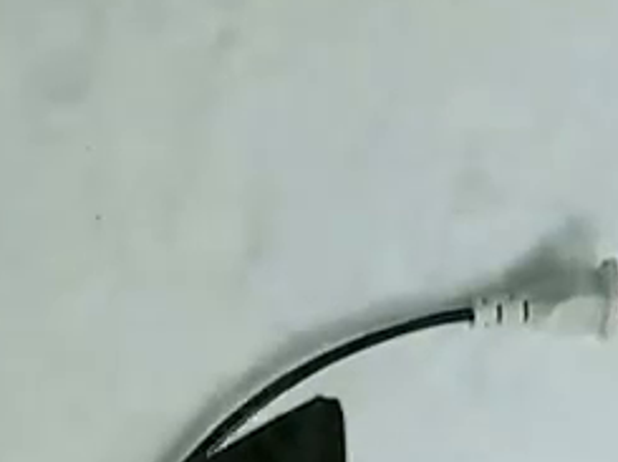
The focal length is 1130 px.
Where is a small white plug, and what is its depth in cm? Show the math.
Pixel: (586, 301)
Edges: (571, 269), (584, 333)
Apparent size = √((584 - 571)² + (333 - 269)²) = 65 px
Real size ≈ 1.8 cm
Distance from the camera = focal length × real size / apparent size = 1130 × 1.8 / 65 = 31.3 cm
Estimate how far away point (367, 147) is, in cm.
27.7
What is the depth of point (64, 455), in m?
0.270
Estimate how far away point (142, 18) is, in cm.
25.8
